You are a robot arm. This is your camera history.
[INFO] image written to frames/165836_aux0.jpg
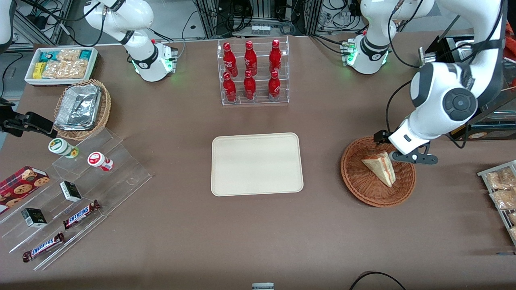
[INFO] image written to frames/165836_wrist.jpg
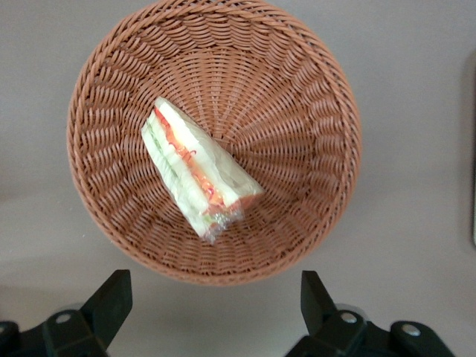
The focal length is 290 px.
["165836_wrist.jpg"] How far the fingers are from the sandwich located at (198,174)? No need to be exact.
About 10 cm.

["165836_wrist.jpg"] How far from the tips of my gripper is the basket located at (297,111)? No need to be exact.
21 cm away.

